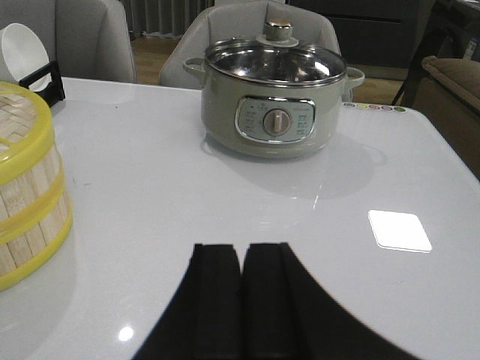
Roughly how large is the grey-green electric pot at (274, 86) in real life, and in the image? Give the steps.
Actual span ≈ 25.0 cm
Edges: (204, 52), (333, 132)
Span in pixels = sqrt((333 - 204)^2 + (132 - 52)^2) = 152 px
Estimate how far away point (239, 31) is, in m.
0.955
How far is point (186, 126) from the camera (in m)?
0.697
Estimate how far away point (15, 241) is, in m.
0.365
